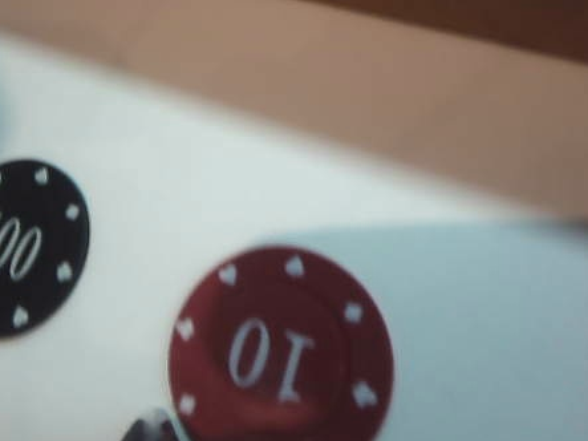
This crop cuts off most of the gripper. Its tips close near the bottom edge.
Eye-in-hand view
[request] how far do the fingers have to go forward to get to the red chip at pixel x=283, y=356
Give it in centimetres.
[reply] The approach-axis offset between the TCP and the red chip at pixel x=283, y=356 is 1.2 centimeters.
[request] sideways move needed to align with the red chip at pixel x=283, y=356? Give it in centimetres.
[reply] Centering the tool tip on the red chip at pixel x=283, y=356 calls for a sideways translation of 2.1 centimeters right.
